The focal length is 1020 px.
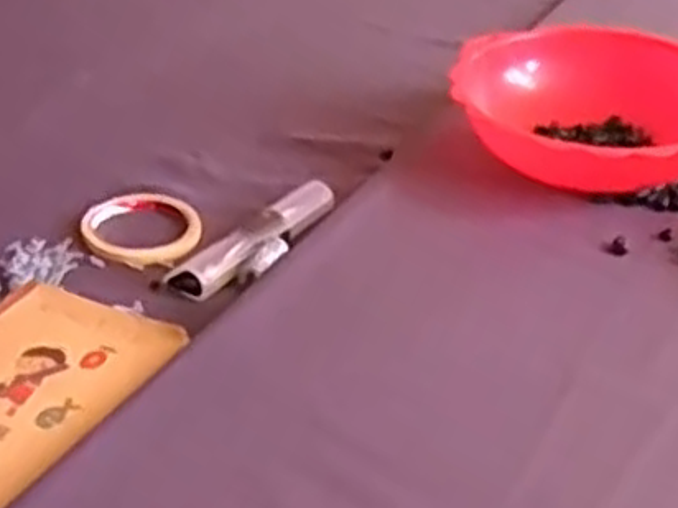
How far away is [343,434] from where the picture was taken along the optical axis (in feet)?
1.97

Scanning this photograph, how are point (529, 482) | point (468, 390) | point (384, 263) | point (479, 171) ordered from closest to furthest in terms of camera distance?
point (529, 482), point (468, 390), point (384, 263), point (479, 171)

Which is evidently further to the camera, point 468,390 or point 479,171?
point 479,171

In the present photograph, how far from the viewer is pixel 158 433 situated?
0.60 meters

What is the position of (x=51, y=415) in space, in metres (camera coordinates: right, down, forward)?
(-0.178, 0.100, 0.642)

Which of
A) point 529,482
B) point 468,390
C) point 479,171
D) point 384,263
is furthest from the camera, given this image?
point 479,171

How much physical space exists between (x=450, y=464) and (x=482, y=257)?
22.1 cm

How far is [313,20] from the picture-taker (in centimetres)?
131.5

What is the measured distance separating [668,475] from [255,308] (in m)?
0.30

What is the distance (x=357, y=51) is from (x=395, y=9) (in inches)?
3.38

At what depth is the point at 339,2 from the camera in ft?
4.35

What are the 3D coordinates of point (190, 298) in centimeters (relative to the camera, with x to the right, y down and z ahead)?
(-10.9, 3.3, 75.5)

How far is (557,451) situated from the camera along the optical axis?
1.942 ft

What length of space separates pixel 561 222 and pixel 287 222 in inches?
8.67

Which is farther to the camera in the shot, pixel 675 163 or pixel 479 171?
pixel 479 171

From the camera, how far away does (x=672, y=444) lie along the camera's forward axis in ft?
1.95

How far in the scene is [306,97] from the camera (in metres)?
1.21

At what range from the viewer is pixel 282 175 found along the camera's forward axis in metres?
0.91

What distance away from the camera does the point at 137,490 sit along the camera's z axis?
22.00 inches

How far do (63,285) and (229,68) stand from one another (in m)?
0.53

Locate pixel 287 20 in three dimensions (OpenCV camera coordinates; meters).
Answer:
(-0.066, -0.302, 1.325)

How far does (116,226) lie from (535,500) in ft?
1.44

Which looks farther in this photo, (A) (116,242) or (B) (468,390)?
(A) (116,242)
